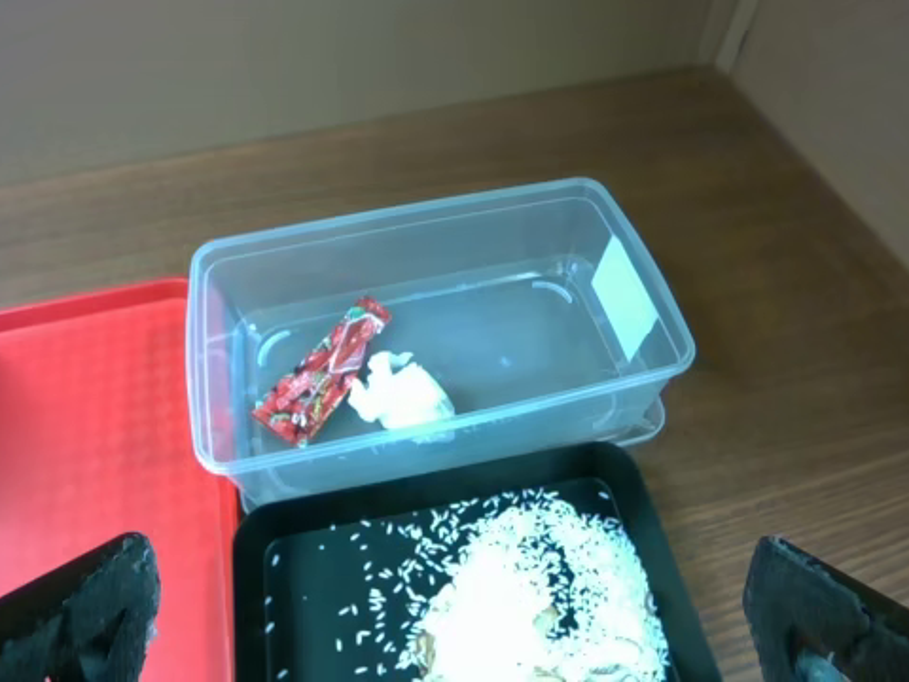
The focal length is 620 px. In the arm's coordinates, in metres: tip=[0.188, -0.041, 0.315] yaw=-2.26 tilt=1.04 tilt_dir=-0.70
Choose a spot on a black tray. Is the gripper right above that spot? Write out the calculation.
Black tray: pixel (311, 584)
Going straight down, the gripper lands: below the picture
Gap right in the picture ≈ -0.086 m
Gap up in the picture ≈ 0.073 m
Picture right, in the arm's axes = (cos(yaw), sin(yaw)) = (cos(-2.26), sin(-2.26)) = (-0.636, -0.772)
Picture up, in the arm's axes = (-sin(yaw), cos(yaw)) = (0.772, -0.636)
Move = gap right · picture right + gap up · picture up = -0.086 · (-0.636, -0.772) + 0.073 · (0.772, -0.636) = (0.111, 0.020) m
New position = tip + move = (0.188, -0.041) + (0.111, 0.020) = (0.299, -0.021) m
Distance to move = √(0.111² + 0.020²) = 0.113 m
Lined up (within 0.02 m)? 0.113 ≥ 0.02, so no
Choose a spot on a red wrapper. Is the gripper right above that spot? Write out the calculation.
Red wrapper: pixel (294, 410)
Going straight down, the gripper lands: below the picture
Gap right in the picture ≈ -0.111 m
Gap up in the picture ≈ 0.192 m
Picture right, in the arm's axes = (cos(yaw), sin(yaw)) = (cos(-2.26), sin(-2.26)) = (-0.636, -0.772)
Picture up, in the arm's axes = (-sin(yaw), cos(yaw)) = (0.772, -0.636)
Move = gap right · picture right + gap up · picture up = -0.111 · (-0.636, -0.772) + 0.192 · (0.772, -0.636) = (0.219, -0.036) m
New position = tip + move = (0.188, -0.041) + (0.219, -0.036) = (0.407, -0.077) m
Distance to move = √(0.219² + (-0.036)²) = 0.222 m
Lined up (within 0.02 m)? 0.222 ≥ 0.02, so no
